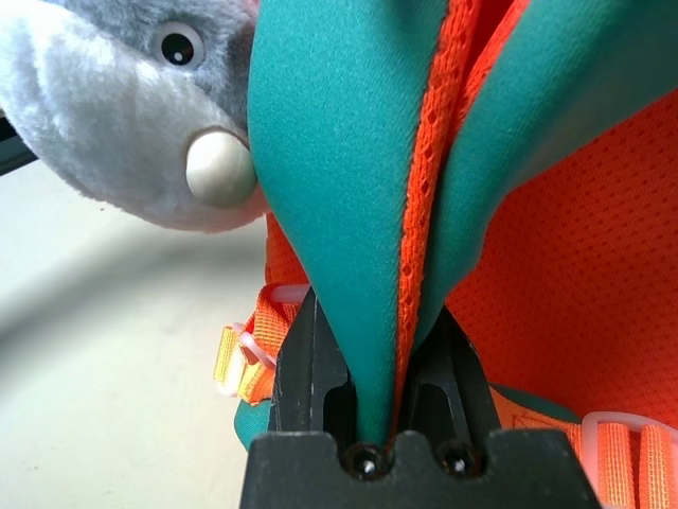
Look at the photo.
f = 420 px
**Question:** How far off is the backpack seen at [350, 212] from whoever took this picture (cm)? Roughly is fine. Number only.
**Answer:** 8

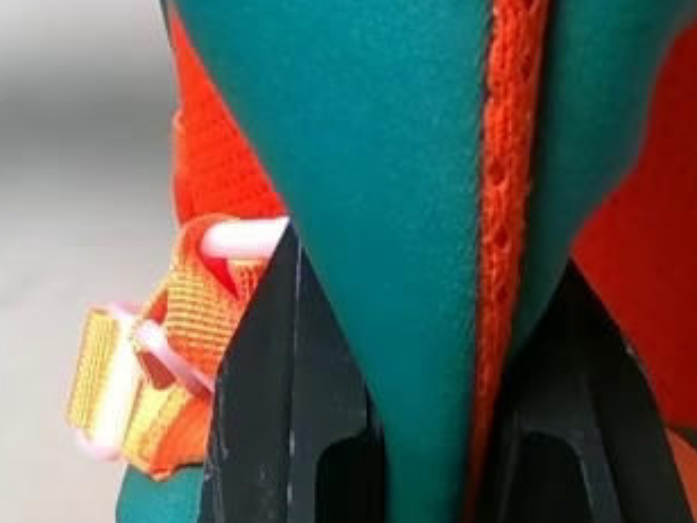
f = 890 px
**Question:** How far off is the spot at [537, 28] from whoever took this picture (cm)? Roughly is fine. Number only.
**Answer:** 7

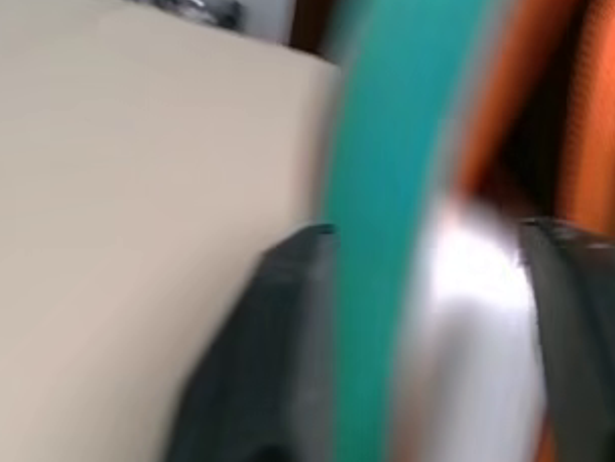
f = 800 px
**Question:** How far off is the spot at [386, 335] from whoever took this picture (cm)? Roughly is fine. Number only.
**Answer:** 15

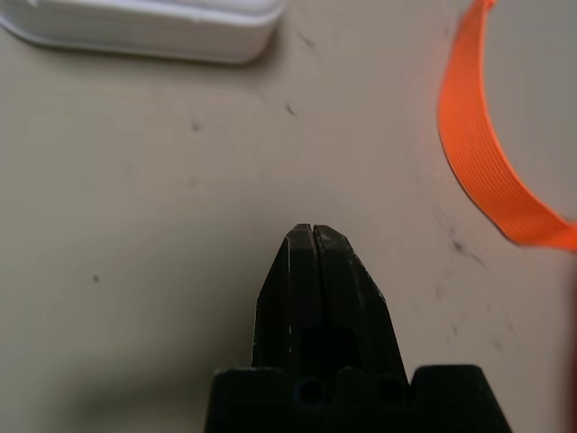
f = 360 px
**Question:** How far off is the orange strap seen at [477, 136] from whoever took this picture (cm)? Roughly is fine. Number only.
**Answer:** 15

